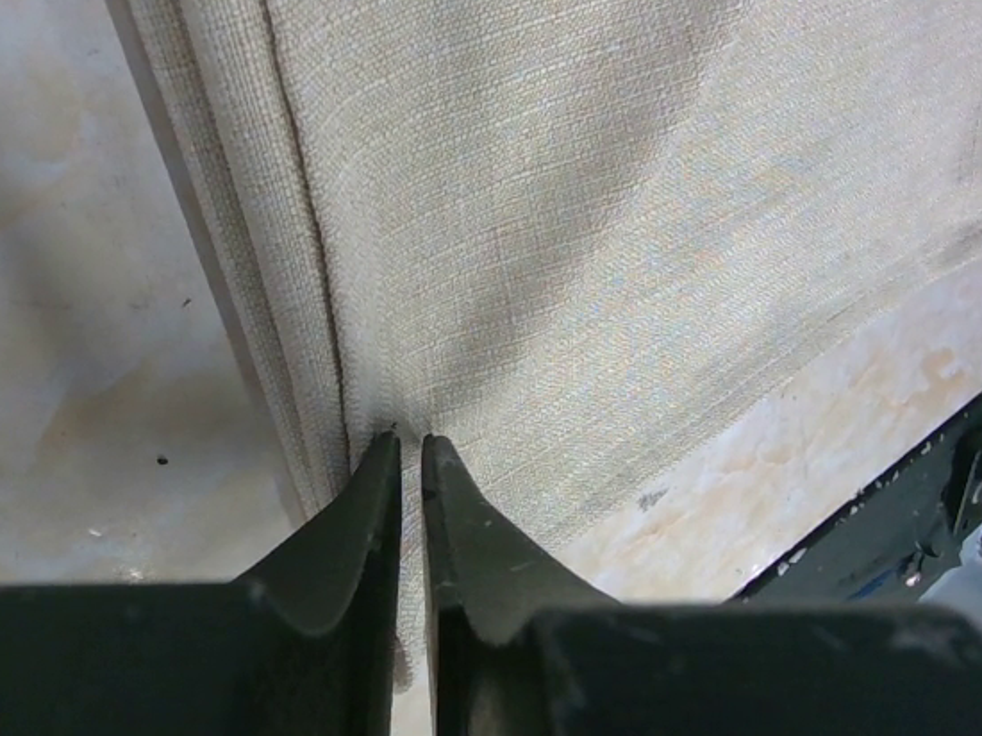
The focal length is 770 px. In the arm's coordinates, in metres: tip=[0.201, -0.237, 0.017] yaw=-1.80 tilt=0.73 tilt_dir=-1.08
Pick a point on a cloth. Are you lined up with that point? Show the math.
Cloth: pixel (590, 158)
Going straight down, the gripper lands at: (393, 442)
Error right in the image: about 0.042 m
Error up in the image: about 0.052 m
Image right, in the arm's axes = (cos(yaw), sin(yaw)) = (cos(-1.80), sin(-1.80)) = (-0.227, -0.974)
Image up, in the arm's axes = (-sin(yaw), cos(yaw)) = (0.974, -0.227)
Move = error right * image right + error up * image up = 0.042 * (-0.227, -0.974) + 0.052 * (0.974, -0.227) = (0.041, -0.053) m
Target = tip + move = (0.201, -0.237) + (0.041, -0.053) = (0.242, -0.290) m
Length of the move = sqrt(0.041^2 + (-0.053)^2) = 0.067 m
Lined up (within 0.02 m)? 0.067 >= 0.02, so no
